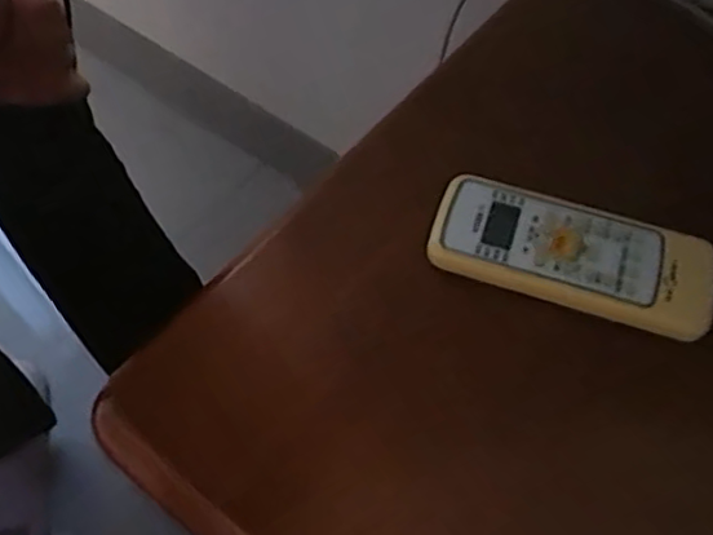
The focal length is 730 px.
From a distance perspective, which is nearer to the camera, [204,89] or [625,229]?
[625,229]

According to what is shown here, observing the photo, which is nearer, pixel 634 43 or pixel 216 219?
pixel 634 43

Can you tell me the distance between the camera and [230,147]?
108.6 centimetres

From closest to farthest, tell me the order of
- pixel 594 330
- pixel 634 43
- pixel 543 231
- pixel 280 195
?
pixel 543 231
pixel 594 330
pixel 634 43
pixel 280 195

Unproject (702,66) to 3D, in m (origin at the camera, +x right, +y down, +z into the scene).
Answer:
(0.220, -0.128, 0.462)

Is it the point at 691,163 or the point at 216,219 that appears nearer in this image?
the point at 691,163

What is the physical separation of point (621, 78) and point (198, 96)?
70.5 centimetres

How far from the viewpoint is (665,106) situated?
20.53 inches

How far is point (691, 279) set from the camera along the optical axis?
334mm

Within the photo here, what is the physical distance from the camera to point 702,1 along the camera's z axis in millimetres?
438

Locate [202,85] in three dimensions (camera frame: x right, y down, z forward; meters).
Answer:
(-0.230, -0.270, 1.080)

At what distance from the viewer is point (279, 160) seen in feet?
3.505

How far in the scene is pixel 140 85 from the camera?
1.093 metres

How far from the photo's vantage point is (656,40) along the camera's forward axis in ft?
1.608

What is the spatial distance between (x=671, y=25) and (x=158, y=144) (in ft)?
2.655

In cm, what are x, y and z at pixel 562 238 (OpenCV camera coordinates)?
(9.9, -1.4, 34.9)

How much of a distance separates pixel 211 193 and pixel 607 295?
84.7 centimetres

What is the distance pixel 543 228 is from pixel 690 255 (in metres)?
0.070

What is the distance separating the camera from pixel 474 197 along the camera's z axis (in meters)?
0.362

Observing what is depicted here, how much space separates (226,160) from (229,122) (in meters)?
0.058

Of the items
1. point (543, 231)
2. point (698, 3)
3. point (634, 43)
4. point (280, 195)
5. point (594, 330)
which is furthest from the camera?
point (280, 195)

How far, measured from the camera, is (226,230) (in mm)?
1102

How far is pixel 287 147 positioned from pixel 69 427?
1.567ft
